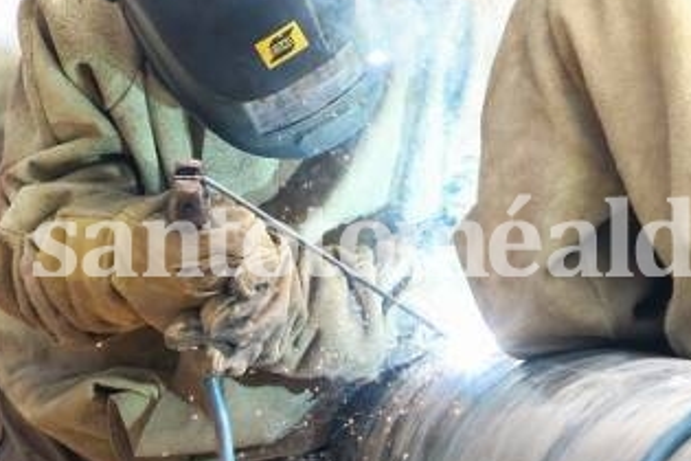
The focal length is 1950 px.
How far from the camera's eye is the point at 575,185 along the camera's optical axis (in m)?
2.52

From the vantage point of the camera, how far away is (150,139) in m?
3.06

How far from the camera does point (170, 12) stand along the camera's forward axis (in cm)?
284

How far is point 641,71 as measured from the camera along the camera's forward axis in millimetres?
2435

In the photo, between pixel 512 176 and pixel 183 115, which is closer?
pixel 512 176

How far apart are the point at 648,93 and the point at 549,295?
0.29m

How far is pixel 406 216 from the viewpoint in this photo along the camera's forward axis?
10.5ft

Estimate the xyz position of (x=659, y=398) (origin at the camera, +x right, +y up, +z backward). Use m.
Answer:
(0.34, -0.18, -2.11)

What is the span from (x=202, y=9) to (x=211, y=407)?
1.93 feet

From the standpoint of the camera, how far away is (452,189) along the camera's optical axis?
3.28m

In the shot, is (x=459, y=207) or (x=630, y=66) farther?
(x=459, y=207)

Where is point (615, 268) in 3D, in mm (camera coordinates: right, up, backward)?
(351, -50, -2531)

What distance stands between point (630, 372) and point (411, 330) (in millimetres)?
841

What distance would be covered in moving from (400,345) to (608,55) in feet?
2.53

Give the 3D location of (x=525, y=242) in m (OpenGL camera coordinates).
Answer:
(0.23, -0.02, -2.54)

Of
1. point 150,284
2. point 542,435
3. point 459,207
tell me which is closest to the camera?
point 542,435

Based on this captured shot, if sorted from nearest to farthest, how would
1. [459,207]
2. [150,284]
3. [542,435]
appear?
[542,435] < [150,284] < [459,207]

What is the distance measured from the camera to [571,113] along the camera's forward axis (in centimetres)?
252

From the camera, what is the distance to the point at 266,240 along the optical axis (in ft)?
9.31

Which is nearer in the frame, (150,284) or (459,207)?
(150,284)

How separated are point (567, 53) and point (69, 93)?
89 cm

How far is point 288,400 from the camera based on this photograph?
310 cm

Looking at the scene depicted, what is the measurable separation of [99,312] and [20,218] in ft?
0.71
